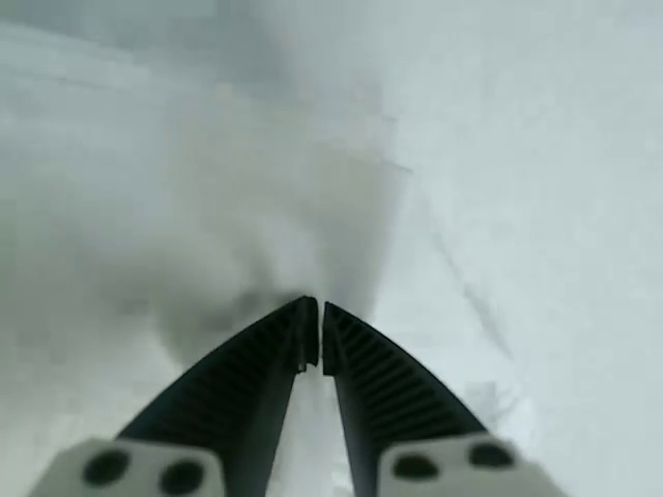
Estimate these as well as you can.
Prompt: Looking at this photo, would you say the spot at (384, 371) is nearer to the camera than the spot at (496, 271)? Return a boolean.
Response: true

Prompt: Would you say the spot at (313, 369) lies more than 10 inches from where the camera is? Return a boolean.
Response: false

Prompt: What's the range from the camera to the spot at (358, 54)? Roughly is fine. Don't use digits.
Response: five inches

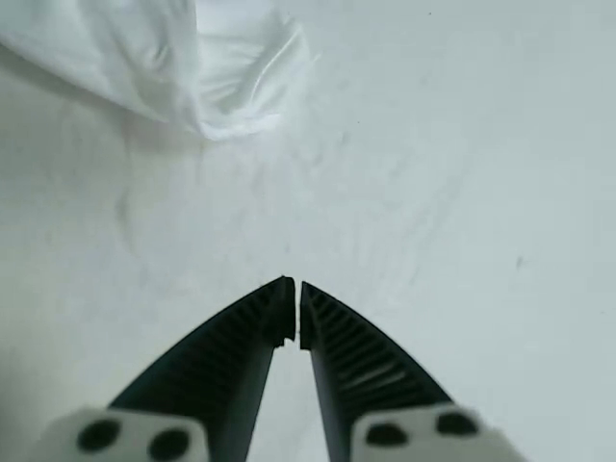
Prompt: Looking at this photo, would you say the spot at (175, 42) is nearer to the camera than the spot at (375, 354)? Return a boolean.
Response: false

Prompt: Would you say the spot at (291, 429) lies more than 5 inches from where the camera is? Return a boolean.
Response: true

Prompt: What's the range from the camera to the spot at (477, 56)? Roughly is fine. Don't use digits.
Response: twelve inches

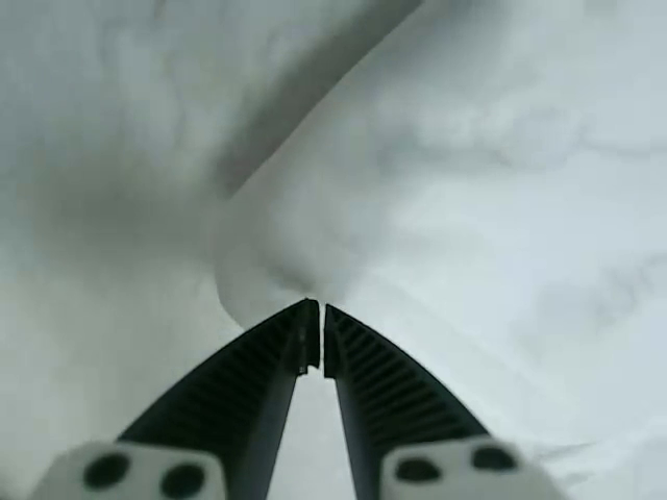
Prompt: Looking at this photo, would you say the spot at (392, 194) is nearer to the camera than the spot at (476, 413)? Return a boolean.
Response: true

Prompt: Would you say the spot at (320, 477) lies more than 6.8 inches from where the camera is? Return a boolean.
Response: true

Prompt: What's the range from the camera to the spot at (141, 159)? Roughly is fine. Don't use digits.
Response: six inches

